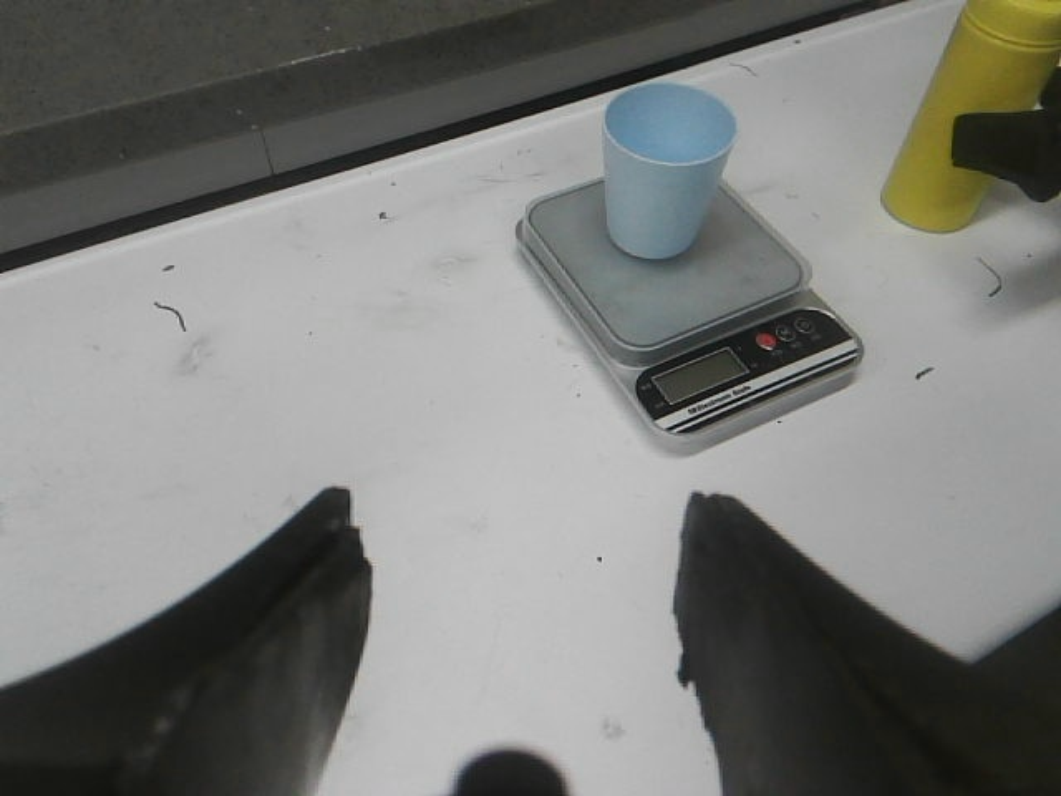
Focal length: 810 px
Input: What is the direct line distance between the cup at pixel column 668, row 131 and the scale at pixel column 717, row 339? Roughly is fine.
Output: roughly 13 cm
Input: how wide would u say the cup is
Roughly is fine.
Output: roughly 6 cm
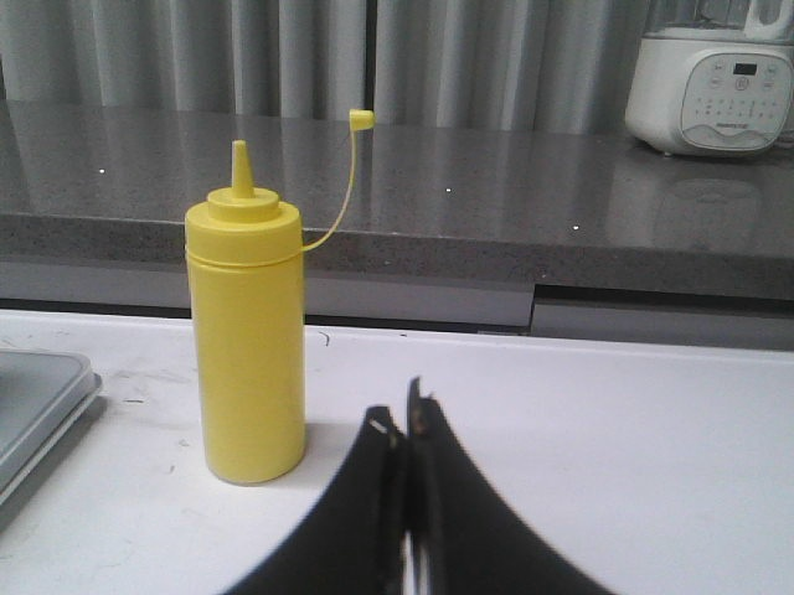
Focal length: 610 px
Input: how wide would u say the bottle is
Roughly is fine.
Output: roughly 6 cm
